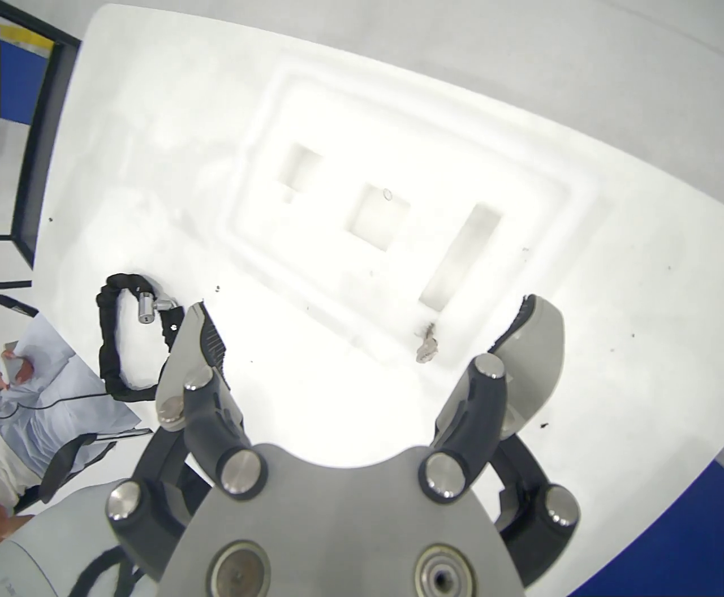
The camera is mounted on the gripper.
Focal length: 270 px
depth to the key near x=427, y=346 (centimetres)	23.9
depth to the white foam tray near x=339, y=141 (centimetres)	25.4
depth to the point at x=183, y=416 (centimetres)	7.9
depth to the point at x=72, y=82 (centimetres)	41.2
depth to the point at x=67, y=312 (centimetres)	47.2
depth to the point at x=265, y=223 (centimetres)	28.4
